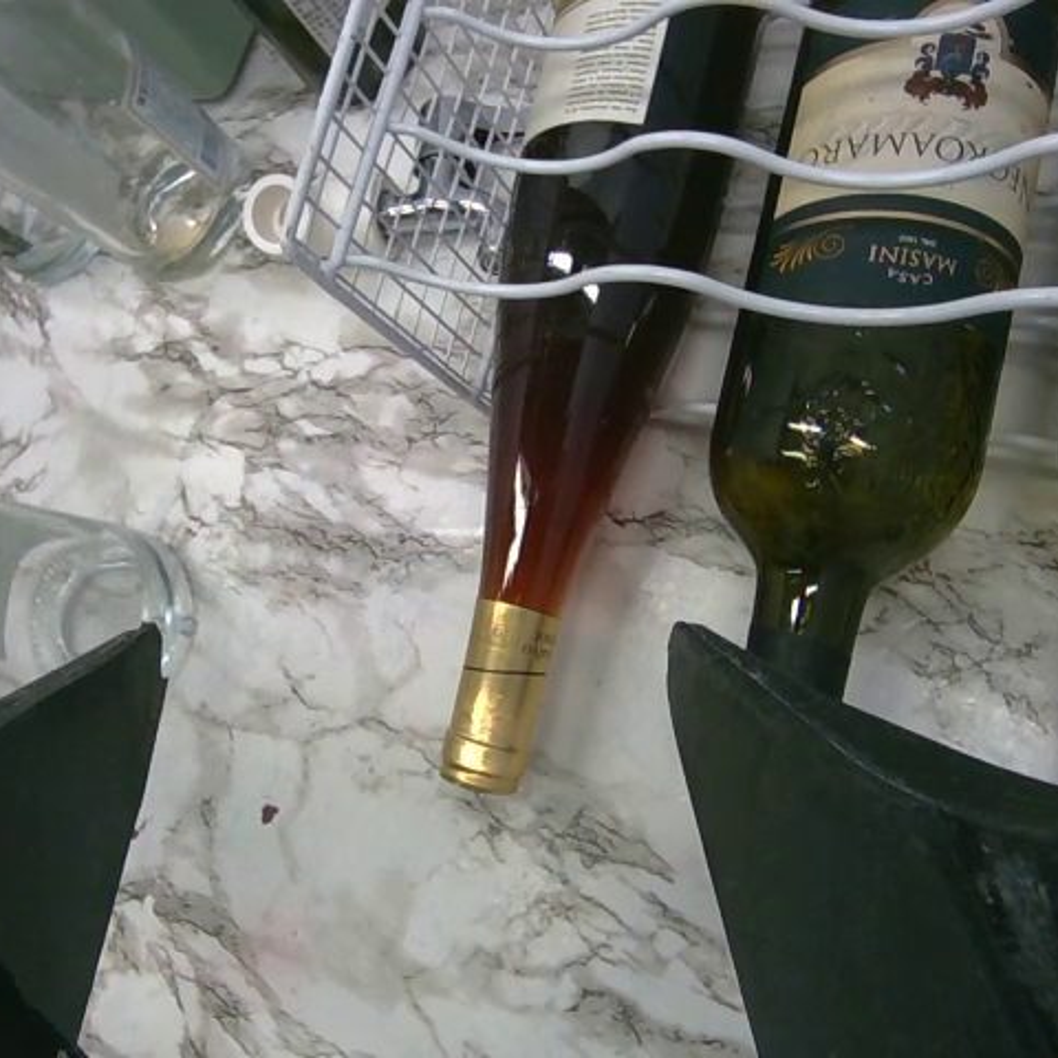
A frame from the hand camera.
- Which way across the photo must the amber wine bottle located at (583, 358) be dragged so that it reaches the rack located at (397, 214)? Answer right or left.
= left
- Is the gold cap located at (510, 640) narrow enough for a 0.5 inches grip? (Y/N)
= N
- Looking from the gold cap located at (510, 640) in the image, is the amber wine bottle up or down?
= up
